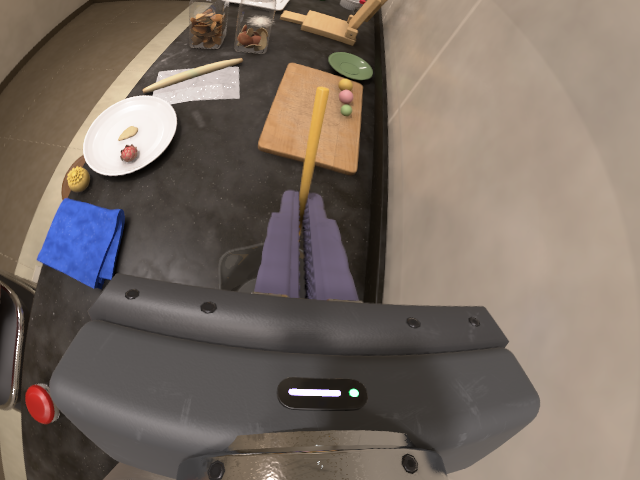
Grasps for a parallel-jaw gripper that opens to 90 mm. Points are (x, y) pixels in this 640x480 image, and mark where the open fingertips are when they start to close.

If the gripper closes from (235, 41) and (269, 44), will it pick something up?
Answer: Yes

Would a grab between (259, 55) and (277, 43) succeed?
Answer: No

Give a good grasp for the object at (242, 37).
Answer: [[235, 41], [269, 44]]

